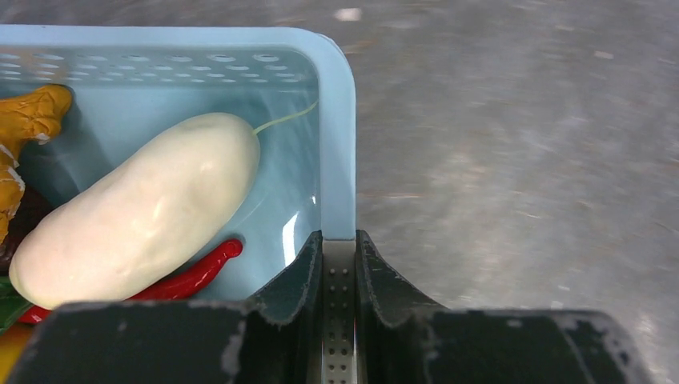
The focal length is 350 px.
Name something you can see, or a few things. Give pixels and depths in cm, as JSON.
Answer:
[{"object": "orange carrot", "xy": [24, 119], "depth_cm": 15.1}, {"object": "red chili", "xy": [188, 276], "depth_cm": 18.2}]

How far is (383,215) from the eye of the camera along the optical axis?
20.1 cm

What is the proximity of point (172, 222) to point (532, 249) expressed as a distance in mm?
195

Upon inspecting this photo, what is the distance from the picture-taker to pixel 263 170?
0.185m

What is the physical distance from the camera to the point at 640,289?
0.695ft

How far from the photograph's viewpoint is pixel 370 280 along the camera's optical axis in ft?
0.292

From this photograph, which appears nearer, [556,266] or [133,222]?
[133,222]

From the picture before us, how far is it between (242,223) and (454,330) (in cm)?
17.3

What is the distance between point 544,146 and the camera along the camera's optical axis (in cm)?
19.2

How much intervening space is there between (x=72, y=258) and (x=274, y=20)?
0.470 ft

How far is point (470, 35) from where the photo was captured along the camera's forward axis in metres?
0.178

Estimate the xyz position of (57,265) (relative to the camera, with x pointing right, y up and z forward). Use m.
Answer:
(-0.120, -0.030, 0.143)

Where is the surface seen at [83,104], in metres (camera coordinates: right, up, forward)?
(-0.136, 0.046, 0.178)

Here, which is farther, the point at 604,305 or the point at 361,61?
the point at 604,305

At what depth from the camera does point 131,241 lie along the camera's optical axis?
142 millimetres

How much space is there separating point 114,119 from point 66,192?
0.050 m

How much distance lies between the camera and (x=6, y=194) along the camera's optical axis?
13.9 cm

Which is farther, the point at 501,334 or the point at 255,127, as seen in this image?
the point at 255,127
